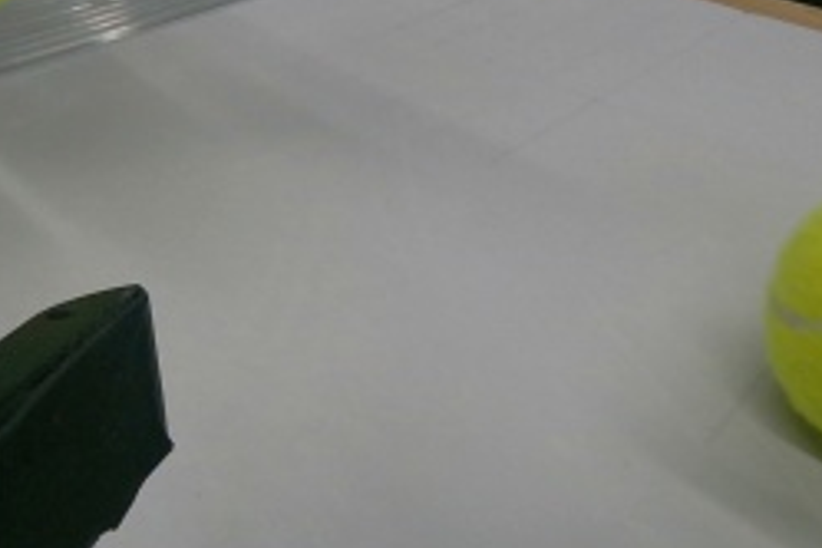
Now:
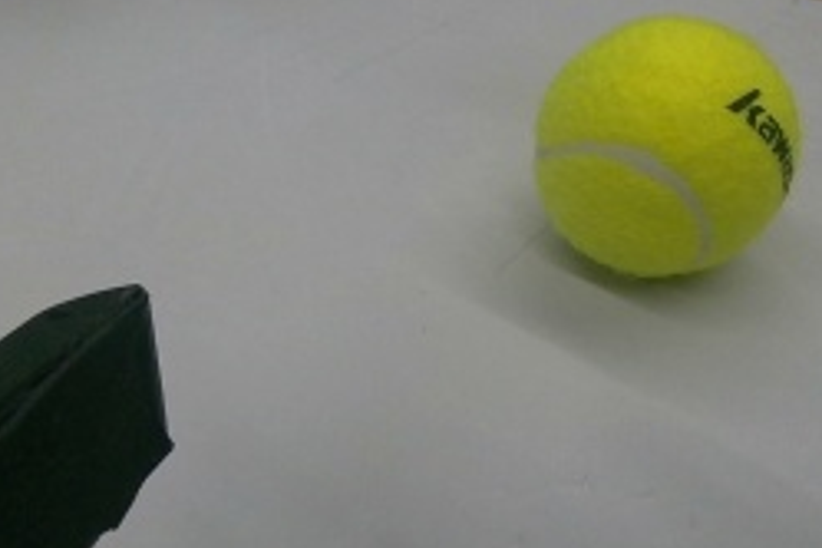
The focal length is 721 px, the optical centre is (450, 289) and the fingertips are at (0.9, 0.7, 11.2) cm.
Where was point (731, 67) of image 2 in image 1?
out of view
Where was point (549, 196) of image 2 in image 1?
[797, 371]
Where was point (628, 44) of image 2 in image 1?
out of view
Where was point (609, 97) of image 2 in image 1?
out of view
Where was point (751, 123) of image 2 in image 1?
out of view
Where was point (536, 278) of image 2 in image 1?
[757, 452]
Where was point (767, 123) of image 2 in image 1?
out of view
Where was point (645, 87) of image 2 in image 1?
out of view
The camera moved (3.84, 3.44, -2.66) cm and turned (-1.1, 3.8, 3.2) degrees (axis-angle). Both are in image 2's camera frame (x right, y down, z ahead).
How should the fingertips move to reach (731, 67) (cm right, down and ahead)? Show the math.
Match in image 1: out of view, so can't triangulate
Estimated depth ≈ 15.9 cm
Right of the camera = (x − centre x) × depth ÷ focal length = (731 − 450) × 15.9 ÷ 721 = 6.2 cm
Down from the camera = (y − centre y) × depth ÷ focal length = (67 − 289) × 15.9 ÷ 721 = -4.9 cm
From the fingertips = (right, down, depth) − fingertips = (6.2, -4.9, 15.9) − (0.9, 0.7, 11.2) = (5.3, -5.6, 4.7) cm
Would closing now pinch that exact spot? no
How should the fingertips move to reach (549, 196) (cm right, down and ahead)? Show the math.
Match in image 1: (797, 371)
Lens distortion: small
With the camera's turn undone = (797, 371) rotated by (1.1, -3.8, -3.2) degrees = (743, 337)
Parallax in x = 743 − 549 = 194 px
Pixels from centre = 743 − 450 = 293 px
Depth = (focal length × move right − pixels from centre × move ahead) ÷ parallax = (721 × 3.84 − 293 × (-2.66)) ÷ 194 = (2768.64 − (-779.38)) ÷ 194 = 3548.02 ÷ 194 = 18.3 cm
Right of the camera = (x − centre x) × depth ÷ focal length = (549 − 450) × 18.3 ÷ 721 = 2.5 cm
Down from the camera = (y − centre y) × depth ÷ focal length = (196 − 289) × 18.3 ÷ 721 = -2.4 cm
From the fingertips = (right, down, depth) − fingertips = (2.5, -2.4, 18.3) − (0.9, 0.7, 11.2) = (1.6, -3.1, 7.1) cm
Would closing now pinch that exact spot? no
